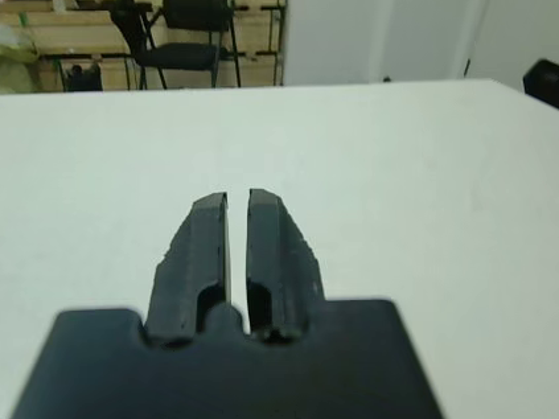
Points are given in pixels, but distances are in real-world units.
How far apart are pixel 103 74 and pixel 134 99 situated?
1831 mm

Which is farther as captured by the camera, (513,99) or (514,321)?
(513,99)

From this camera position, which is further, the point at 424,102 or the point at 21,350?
the point at 424,102

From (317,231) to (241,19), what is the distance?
215.9 centimetres

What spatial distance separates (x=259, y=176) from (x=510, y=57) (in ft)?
6.872

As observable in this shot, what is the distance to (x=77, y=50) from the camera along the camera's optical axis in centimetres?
197.9

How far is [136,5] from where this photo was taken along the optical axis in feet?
5.862

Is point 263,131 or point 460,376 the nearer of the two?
point 460,376

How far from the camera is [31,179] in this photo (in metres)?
0.327

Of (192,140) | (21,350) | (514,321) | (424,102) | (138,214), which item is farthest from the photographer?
(424,102)

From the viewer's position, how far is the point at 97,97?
20.09 inches

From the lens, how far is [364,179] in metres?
0.362

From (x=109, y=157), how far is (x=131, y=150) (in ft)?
0.084

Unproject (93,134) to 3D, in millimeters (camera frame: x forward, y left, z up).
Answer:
(410, 203, 82)

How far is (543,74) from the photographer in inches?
41.05

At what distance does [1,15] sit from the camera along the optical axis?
1.806 m

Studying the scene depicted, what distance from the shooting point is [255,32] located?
2206 mm

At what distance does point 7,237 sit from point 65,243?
0.148 feet

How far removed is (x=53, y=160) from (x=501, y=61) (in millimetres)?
2237

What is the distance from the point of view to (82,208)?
0.295 m

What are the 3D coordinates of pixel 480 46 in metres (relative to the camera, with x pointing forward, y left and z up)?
(2.189, -1.043, 0.850)

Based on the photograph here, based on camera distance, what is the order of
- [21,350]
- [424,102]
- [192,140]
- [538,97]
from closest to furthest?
[21,350] < [192,140] < [424,102] < [538,97]

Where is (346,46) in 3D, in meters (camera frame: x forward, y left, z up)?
(2.255, -0.370, 0.905)
